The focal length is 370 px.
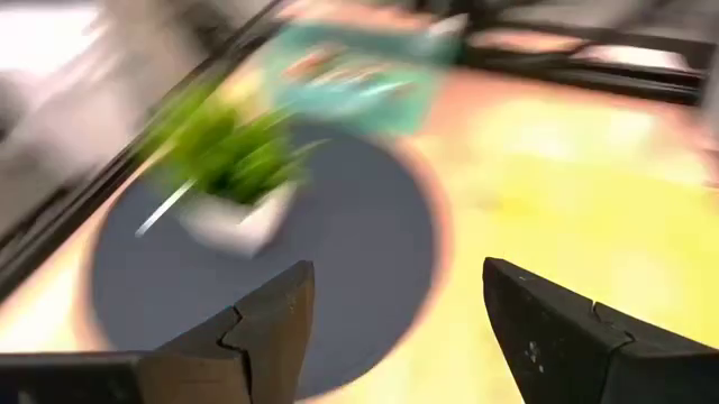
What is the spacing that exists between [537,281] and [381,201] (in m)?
0.350

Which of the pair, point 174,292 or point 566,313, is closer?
point 566,313

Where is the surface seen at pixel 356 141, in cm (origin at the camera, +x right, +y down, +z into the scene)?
(-0.8, -8.8, 50.2)

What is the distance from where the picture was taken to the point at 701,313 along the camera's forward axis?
346 mm

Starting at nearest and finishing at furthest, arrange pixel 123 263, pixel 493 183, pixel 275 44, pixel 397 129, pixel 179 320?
1. pixel 179 320
2. pixel 123 263
3. pixel 493 183
4. pixel 397 129
5. pixel 275 44

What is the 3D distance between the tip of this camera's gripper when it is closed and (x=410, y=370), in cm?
23.9

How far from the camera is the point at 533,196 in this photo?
0.442m

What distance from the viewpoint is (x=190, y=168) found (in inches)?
12.07

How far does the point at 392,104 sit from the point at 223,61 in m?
0.321

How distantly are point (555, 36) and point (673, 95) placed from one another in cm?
22.8

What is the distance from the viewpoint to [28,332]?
325 millimetres

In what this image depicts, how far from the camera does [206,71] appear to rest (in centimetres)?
61.6

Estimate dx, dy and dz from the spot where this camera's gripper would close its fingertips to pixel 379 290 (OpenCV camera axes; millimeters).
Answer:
(6, 64, 250)

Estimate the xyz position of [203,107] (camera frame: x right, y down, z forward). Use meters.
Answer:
(-0.125, -0.078, 0.285)

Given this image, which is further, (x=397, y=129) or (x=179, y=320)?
(x=397, y=129)

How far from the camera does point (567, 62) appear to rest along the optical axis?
0.614 m

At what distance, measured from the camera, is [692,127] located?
0.542m

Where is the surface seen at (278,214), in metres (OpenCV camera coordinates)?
(-0.087, 0.009, 0.373)

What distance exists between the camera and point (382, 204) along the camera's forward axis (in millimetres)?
430

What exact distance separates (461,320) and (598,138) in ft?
1.215

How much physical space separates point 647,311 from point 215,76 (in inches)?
26.15

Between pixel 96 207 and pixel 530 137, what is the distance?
0.568 meters

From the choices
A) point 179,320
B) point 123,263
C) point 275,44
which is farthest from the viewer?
point 275,44

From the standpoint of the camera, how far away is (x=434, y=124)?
536 millimetres

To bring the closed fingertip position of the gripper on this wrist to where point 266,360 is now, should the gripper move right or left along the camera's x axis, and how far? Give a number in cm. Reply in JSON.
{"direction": "left", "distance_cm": 2.8}

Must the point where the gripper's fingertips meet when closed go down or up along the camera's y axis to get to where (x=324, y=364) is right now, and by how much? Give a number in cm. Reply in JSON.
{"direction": "down", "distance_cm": 11.7}

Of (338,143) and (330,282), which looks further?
(338,143)
